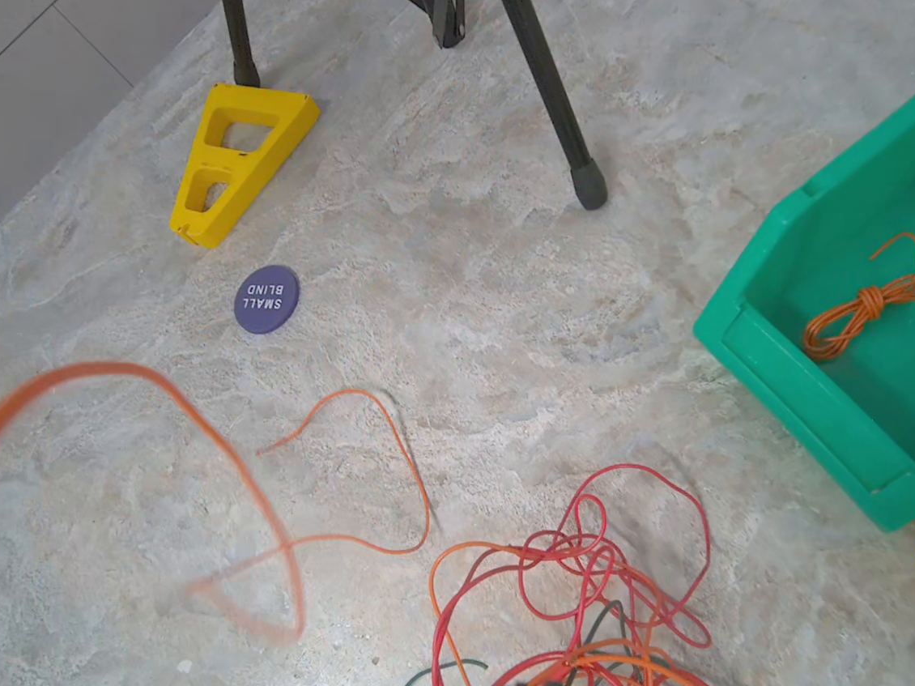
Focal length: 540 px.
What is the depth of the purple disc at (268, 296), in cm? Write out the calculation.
Physical size: about 5.0 cm
Edge pixels: (240, 325), (293, 273)
Size in pixels = sqrt((293 - 240)^2 + (325 - 273)^2) = 74 px
Distance from the camera = focal length * physical size / size in pixels = 540 * 5.0 / 74 = 36.5 cm
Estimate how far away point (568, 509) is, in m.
0.295
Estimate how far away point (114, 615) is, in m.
0.338
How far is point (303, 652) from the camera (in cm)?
30.4
